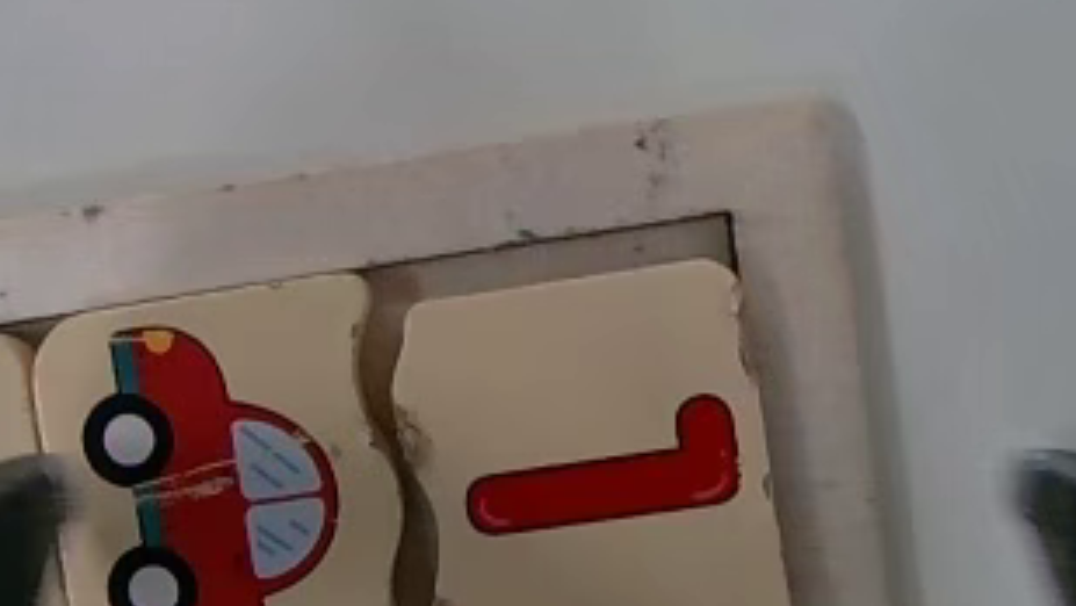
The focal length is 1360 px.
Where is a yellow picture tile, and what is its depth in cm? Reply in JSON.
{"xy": [576, 419], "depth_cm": 10.2}
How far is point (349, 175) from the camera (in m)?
0.10
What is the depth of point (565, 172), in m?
0.10
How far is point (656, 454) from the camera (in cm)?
10.1
